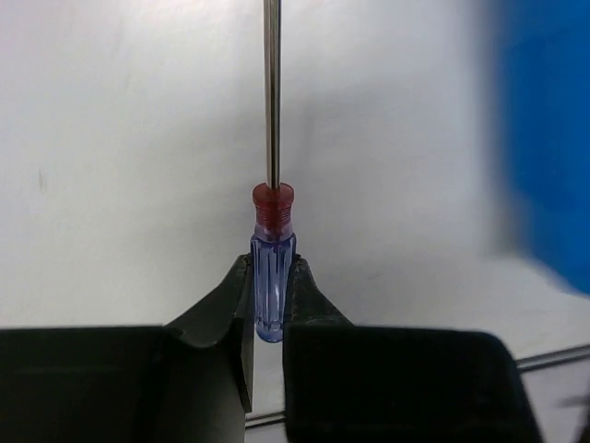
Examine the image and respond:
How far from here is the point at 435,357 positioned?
32 millimetres

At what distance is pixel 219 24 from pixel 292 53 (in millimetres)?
35

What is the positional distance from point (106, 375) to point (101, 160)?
175mm

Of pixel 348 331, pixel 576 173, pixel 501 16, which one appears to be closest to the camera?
pixel 348 331

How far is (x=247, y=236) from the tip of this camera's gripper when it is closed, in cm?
5.9

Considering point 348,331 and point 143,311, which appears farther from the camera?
point 143,311

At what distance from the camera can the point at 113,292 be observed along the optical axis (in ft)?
0.70

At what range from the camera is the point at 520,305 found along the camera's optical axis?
24.2 centimetres

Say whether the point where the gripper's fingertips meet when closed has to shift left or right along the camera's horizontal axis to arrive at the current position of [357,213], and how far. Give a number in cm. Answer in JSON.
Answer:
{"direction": "right", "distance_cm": 4.4}

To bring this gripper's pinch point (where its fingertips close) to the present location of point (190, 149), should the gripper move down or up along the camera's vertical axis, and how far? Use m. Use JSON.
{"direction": "up", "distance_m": 0.055}

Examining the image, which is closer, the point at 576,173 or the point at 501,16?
the point at 576,173

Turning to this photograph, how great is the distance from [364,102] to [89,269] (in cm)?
17.7

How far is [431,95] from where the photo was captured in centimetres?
18.0

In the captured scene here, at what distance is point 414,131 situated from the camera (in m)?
0.19

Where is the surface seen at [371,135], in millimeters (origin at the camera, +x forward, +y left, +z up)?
(186, -43, 46)

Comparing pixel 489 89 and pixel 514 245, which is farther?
pixel 514 245

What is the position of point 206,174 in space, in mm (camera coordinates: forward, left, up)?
(189, 43, 26)

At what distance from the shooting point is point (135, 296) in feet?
0.71

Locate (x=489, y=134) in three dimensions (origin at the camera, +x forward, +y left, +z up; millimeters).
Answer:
(190, -107, 48)

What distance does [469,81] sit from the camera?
0.18m

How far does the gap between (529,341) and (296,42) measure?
10.03 inches

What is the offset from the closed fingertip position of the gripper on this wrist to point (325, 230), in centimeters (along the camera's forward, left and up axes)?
(5.8, -2.7, 1.4)

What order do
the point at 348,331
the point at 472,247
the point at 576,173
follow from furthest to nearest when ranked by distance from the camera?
the point at 472,247 > the point at 576,173 > the point at 348,331

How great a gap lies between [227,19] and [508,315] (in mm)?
249

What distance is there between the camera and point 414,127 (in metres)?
0.19

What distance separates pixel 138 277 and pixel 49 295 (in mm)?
55

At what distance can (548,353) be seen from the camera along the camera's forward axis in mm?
263
